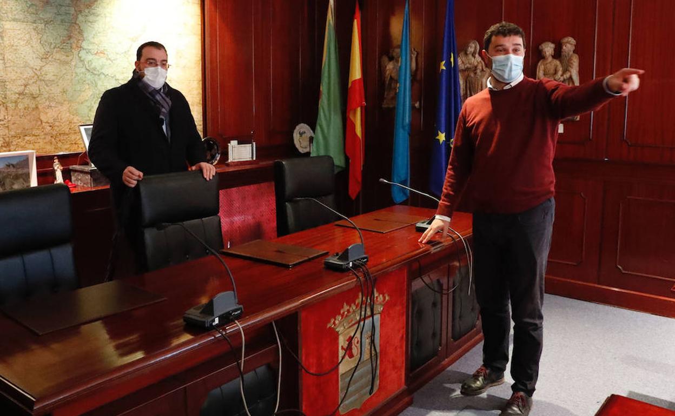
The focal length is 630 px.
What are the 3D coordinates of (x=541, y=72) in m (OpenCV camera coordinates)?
(1.32, -0.88, 4.04)

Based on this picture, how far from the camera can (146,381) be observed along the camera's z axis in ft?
5.02

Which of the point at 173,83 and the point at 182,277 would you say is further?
the point at 173,83

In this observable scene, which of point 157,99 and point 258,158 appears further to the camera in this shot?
point 258,158

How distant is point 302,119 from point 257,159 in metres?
0.60

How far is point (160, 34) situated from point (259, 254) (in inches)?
90.4

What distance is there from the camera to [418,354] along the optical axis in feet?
8.98

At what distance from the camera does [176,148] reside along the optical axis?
3.13 meters

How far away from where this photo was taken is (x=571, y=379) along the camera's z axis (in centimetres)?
291

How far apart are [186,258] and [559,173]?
2.61 m

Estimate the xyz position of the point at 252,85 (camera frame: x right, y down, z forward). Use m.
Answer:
(-0.63, -0.91, 4.66)

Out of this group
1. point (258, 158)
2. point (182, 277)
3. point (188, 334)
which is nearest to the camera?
point (188, 334)

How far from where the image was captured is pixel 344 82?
508 centimetres

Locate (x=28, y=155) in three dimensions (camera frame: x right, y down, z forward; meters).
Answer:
(-1.63, -0.27, 3.29)

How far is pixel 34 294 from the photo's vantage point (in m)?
2.13

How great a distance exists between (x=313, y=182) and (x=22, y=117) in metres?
1.65

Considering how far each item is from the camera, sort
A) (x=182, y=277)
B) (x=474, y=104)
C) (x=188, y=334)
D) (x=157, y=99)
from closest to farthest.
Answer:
(x=188, y=334) → (x=182, y=277) → (x=474, y=104) → (x=157, y=99)

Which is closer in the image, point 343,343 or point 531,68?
point 343,343

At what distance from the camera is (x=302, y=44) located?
5.03 metres

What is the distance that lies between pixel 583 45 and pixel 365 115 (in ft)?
5.62

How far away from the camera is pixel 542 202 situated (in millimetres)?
2340

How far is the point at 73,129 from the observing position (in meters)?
3.67

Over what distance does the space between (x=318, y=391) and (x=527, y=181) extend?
107 cm
